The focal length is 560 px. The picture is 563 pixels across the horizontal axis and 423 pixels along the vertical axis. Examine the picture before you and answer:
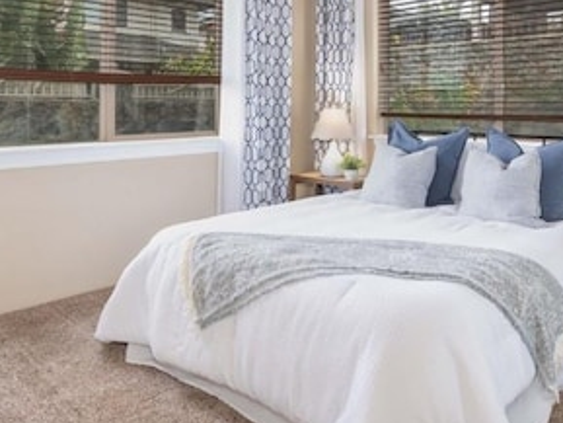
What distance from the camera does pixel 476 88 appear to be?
3.70 meters

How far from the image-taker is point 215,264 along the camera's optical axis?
2.28 meters

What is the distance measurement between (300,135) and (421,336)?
321 centimetres

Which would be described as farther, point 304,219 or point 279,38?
point 279,38

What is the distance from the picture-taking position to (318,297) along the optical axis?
1.94 meters

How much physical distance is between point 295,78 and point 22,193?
7.53 ft

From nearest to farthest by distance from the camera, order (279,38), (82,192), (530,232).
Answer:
(530,232), (82,192), (279,38)

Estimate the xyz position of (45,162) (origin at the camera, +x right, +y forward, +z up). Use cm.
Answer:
(-136, 330, 30)

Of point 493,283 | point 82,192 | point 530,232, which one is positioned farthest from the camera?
point 82,192

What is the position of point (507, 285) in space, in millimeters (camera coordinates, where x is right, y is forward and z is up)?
(766, 1942, -241)

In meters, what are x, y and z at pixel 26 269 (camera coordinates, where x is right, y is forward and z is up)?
(-1.44, 3.31, -0.31)

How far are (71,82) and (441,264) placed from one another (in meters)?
2.44

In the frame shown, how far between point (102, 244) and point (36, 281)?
1.43 ft

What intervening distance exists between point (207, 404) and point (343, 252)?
79 centimetres

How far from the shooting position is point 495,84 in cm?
360

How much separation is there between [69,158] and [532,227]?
2.58m

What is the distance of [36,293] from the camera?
3.37 metres

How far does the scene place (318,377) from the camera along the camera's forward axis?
189 centimetres

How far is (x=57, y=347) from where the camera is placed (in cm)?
283

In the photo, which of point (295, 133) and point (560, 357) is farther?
point (295, 133)

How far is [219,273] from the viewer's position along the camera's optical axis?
7.38ft

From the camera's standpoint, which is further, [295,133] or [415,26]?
[295,133]

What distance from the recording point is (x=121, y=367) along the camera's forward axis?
2622mm
